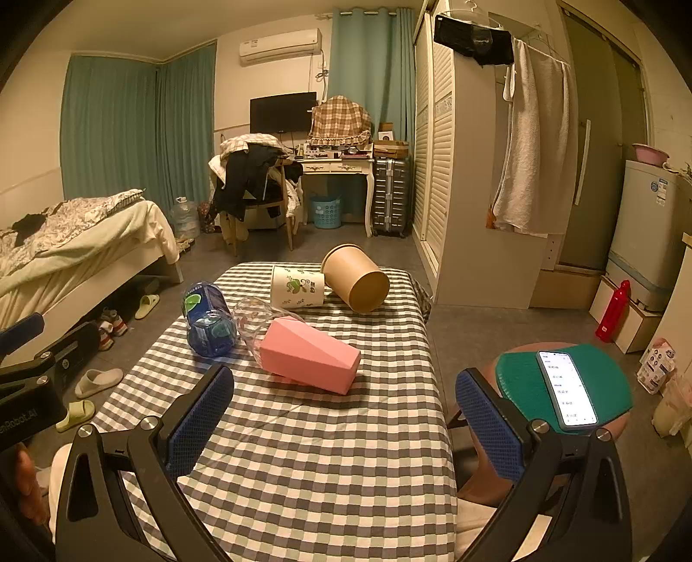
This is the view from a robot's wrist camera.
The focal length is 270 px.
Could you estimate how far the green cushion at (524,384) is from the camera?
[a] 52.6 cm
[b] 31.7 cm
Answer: b
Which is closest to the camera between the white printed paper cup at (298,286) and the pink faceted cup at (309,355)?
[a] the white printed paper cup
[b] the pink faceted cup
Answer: b
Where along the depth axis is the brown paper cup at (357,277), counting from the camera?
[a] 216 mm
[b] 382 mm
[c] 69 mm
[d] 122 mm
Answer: b
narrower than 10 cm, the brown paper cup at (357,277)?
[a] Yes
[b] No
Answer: a
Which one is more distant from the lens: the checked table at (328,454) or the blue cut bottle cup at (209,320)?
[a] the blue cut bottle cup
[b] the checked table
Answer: a
